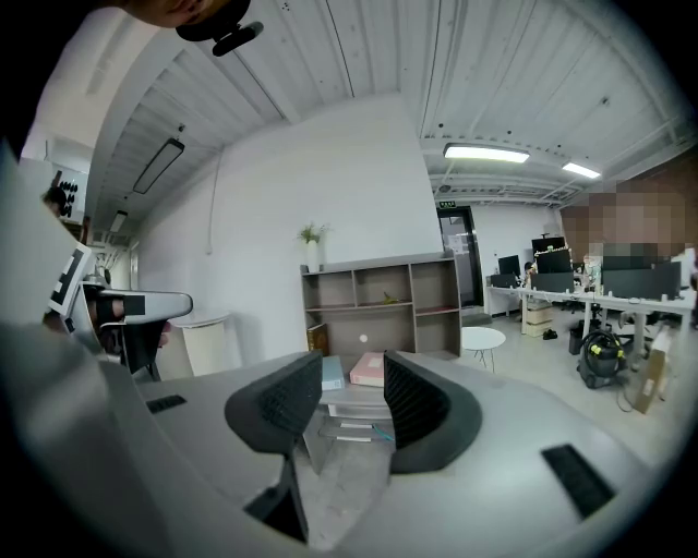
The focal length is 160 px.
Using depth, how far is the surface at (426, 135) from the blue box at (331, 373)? about 2.615 m
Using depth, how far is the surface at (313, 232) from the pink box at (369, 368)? about 0.853 m
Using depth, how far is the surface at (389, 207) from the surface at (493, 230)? about 3.779 m
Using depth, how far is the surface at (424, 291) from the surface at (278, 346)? about 1.102 m
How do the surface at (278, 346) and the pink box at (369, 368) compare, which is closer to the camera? the pink box at (369, 368)
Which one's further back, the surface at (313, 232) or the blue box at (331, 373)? the surface at (313, 232)
